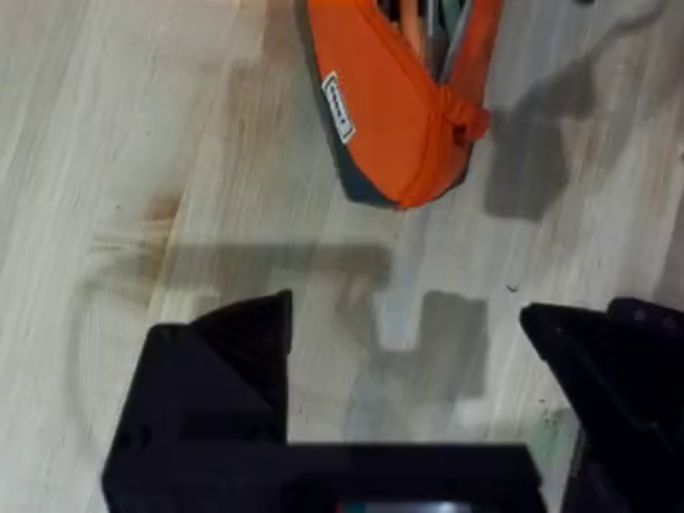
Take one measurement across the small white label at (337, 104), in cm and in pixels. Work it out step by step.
Real size ≈ 3.6 cm
Edges: (327, 76), (349, 138)
Apparent size = √((349 - 327)² + (138 - 76)²) = 66 px
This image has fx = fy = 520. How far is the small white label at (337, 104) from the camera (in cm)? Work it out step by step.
Distance from the camera = focal length × real size / apparent size = 520 × 3.6 / 66 = 28.4 cm
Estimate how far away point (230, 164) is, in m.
0.328
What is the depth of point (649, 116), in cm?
34.7
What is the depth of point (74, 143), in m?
0.322
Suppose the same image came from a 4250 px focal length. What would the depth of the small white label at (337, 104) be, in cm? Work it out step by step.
Distance from the camera = focal length × real size / apparent size = 4250 × 3.6 / 66 = 231.8 cm
